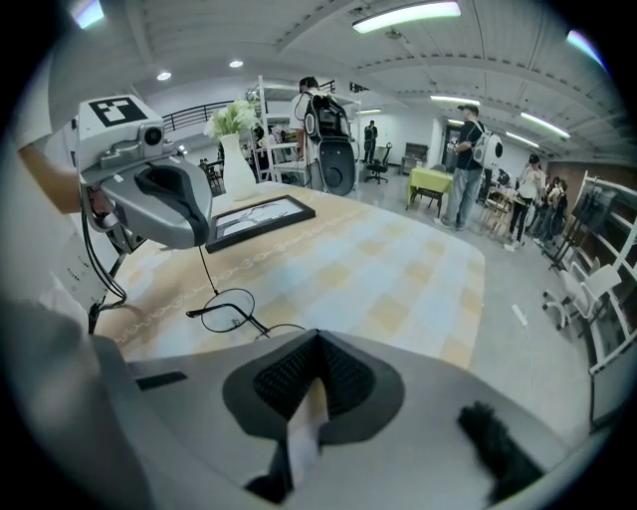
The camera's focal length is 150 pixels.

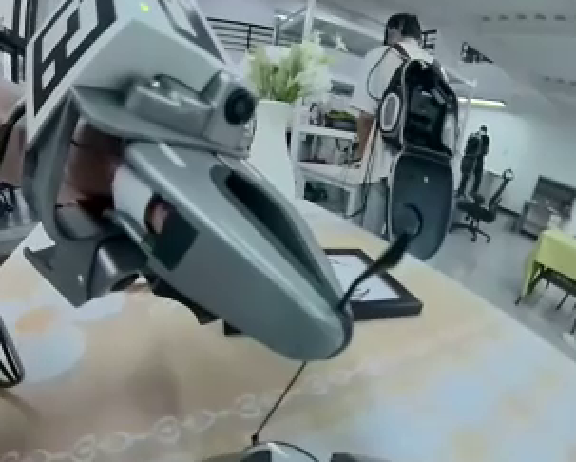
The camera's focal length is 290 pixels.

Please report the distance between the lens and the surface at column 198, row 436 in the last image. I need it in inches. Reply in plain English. About 5.2in.
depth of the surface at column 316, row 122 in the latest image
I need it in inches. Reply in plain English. Estimated at 101.0in.
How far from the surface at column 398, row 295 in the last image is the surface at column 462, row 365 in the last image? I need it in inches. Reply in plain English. About 4.1in, straight-line.
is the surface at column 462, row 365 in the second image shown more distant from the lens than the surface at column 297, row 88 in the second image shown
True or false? False
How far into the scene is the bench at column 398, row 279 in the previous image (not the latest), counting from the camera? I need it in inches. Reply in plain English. Maybe 6.0in.
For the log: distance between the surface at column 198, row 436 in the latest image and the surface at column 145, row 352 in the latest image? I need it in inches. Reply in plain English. My estimate is 3.6in.
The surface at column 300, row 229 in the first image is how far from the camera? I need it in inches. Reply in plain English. Looks like 9.8in.
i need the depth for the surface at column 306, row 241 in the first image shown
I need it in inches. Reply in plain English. Depth: 8.7in.
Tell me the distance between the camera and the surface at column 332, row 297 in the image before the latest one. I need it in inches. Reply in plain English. Roughly 5.6in.
